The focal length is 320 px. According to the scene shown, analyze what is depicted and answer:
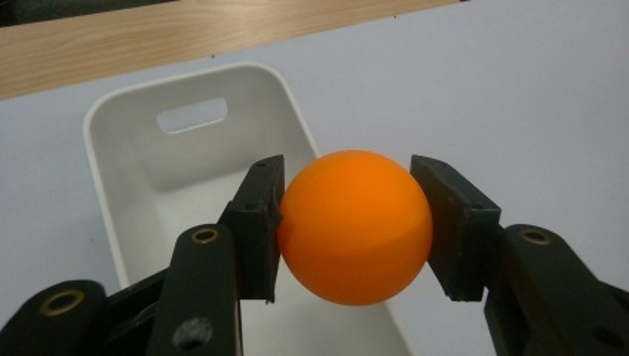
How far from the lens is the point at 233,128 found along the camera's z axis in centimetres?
21.2

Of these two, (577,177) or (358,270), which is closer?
(358,270)

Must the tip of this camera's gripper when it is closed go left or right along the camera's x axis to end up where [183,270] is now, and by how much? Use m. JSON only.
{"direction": "left", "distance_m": 0.035}

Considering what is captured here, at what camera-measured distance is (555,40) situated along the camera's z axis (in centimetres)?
37.8

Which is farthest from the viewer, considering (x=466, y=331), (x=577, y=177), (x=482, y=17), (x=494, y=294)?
(x=482, y=17)

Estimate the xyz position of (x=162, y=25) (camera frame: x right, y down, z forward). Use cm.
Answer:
(-15.4, -15.4, 32.4)

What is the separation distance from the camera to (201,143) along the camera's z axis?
0.691ft

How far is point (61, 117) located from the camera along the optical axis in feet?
0.84

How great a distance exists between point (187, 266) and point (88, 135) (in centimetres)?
11.5

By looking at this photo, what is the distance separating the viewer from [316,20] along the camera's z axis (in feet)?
1.18

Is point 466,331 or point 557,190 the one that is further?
point 557,190

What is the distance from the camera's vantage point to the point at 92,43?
30.0 cm

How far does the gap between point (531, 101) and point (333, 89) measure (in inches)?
8.28

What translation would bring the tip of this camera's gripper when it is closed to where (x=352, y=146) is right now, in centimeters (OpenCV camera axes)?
(2.3, -3.0, 16.9)

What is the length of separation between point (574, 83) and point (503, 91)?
0.10 metres

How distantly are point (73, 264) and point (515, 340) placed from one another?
0.834 feet

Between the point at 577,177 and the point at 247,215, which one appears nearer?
the point at 247,215

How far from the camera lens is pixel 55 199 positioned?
9.08 inches

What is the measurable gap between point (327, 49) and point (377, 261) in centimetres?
28.4

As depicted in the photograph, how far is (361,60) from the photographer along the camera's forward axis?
1.057 ft

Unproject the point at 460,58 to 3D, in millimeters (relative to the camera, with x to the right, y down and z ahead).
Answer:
(156, -128, 342)

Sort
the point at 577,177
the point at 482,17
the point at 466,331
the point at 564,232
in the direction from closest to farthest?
the point at 466,331 < the point at 564,232 < the point at 577,177 < the point at 482,17

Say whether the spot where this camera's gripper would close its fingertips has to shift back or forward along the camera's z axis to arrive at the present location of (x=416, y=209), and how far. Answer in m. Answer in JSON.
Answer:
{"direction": "back", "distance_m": 0.026}

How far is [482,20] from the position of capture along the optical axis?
37.4 centimetres

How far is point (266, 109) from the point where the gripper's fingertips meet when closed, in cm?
10.6

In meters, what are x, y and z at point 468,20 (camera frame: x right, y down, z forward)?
(0.178, -0.183, 0.370)

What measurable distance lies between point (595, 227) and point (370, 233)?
0.31 metres
